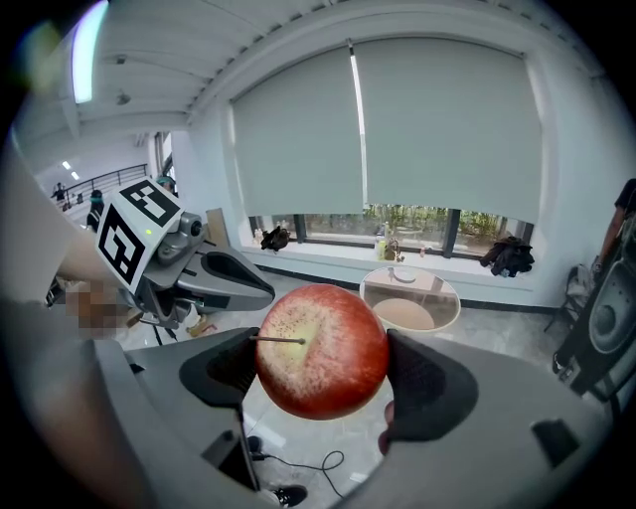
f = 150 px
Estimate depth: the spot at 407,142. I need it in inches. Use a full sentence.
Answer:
By my estimate, the spot at 407,142 is 41.0 inches from the camera.
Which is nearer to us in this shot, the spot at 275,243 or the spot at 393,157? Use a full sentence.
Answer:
Comparing the spot at 275,243 with the spot at 393,157, the nearer to the camera is the spot at 393,157.
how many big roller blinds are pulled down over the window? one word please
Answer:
two
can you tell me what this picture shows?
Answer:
a gripper is holding a red apple in a bright white room, with a small round table and a big window with blinds behind it.
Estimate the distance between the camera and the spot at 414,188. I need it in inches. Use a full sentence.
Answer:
By my estimate, the spot at 414,188 is 46.8 inches from the camera.
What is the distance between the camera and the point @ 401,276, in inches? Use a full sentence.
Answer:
From the viewpoint of this photo, the point @ 401,276 is 40.2 inches away.
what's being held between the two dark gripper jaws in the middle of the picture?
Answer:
a red apple
